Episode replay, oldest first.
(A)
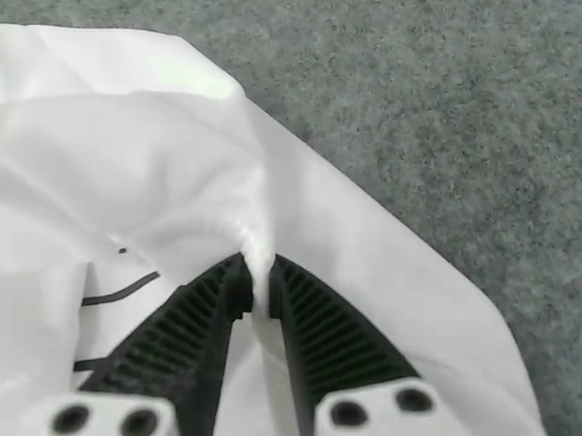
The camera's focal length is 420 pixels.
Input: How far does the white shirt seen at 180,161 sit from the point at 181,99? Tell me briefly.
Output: About 3.0 centimetres apart.
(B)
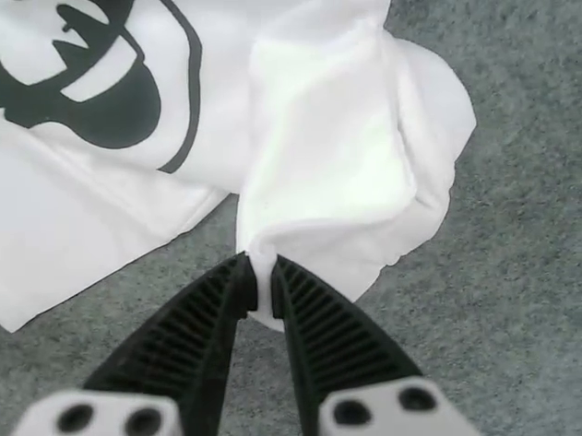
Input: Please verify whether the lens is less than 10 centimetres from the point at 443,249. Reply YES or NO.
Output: NO.
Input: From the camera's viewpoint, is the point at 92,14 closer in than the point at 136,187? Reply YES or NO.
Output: YES.
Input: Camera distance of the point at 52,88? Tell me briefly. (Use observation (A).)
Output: Roughly 16.3 centimetres from the viewpoint.
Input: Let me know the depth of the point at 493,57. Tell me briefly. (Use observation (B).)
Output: 17.5 centimetres or so.
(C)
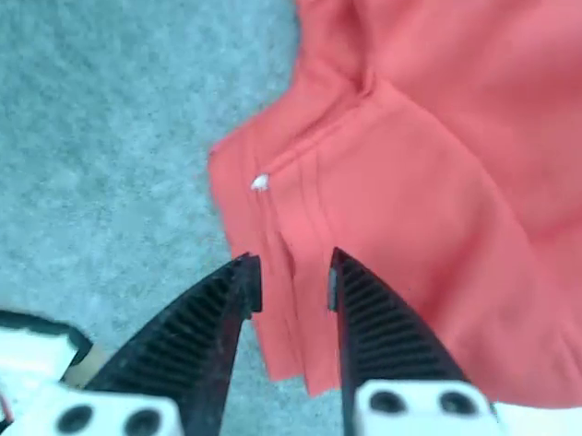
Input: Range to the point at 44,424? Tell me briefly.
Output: Depth: 7.0 centimetres.
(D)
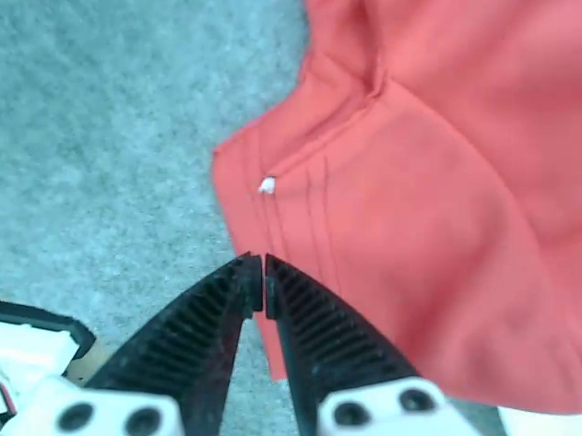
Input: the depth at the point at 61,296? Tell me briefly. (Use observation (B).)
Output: The point at 61,296 sits about 20.4 centimetres away.
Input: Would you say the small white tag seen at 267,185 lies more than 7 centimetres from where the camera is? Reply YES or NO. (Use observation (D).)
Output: YES.
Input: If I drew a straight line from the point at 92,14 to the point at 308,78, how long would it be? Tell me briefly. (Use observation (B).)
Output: Somewhere around 8.3 centimetres.
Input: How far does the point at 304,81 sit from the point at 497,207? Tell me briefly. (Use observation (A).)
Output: Looks like 9.1 centimetres.
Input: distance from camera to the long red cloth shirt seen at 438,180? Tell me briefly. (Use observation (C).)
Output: Maybe 13.7 centimetres.
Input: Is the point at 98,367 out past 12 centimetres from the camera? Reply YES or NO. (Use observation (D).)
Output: YES.
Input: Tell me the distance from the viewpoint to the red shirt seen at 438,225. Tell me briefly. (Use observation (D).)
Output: 14.2 centimetres from the camera.
